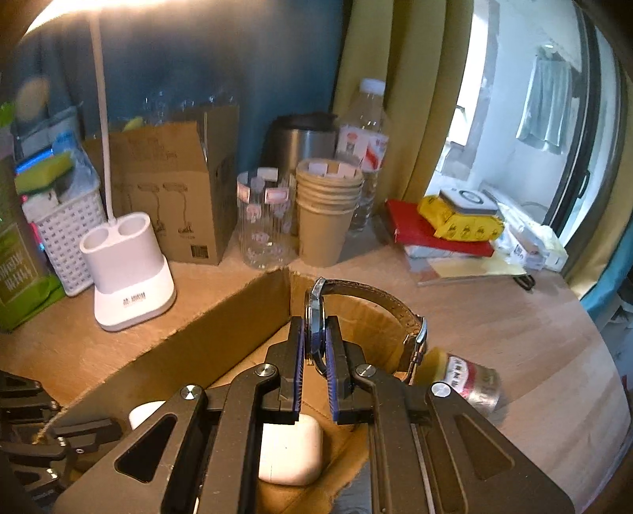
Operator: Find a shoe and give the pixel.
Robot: I don't see any shoe in this image.
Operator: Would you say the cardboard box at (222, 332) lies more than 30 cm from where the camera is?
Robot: No
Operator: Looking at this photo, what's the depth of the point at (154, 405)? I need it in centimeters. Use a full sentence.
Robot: The point at (154, 405) lies at roughly 10.7 cm from the camera.
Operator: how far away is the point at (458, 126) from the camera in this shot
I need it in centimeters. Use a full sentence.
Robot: The camera is separated from the point at (458, 126) by 162.7 cm.
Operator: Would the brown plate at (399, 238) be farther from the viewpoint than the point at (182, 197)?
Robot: I can't tell, because I don't see any brown plate.
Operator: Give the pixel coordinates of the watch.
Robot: (316, 316)
